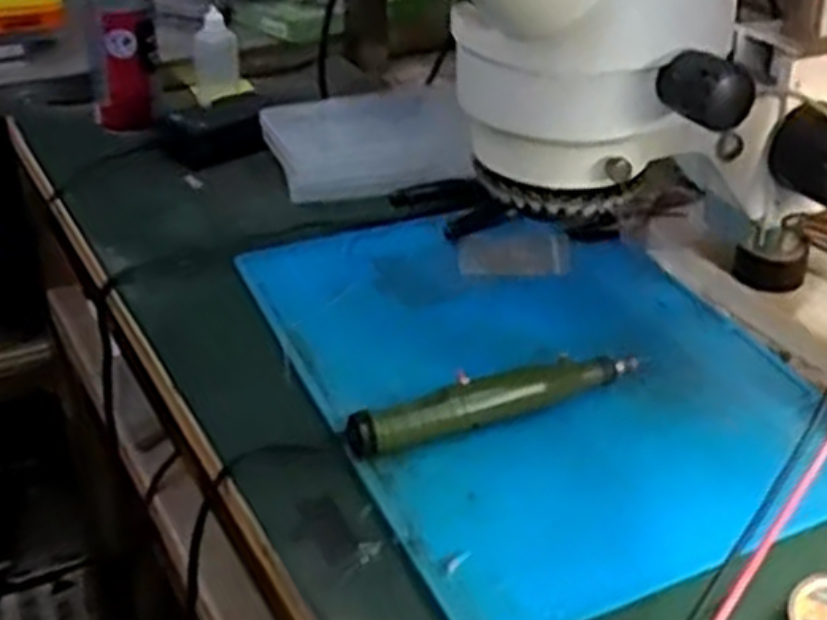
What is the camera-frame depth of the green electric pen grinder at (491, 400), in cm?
56.6
